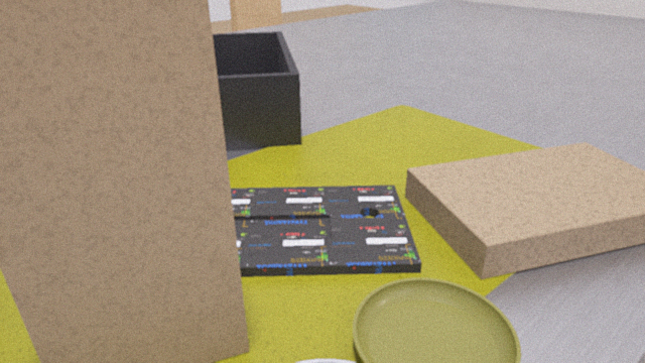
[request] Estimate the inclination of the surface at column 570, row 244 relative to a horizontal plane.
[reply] ~90°
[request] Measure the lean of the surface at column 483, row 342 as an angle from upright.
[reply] ~90°
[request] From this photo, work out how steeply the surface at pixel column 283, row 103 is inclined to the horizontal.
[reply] ~90°
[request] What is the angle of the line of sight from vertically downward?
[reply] ~62°
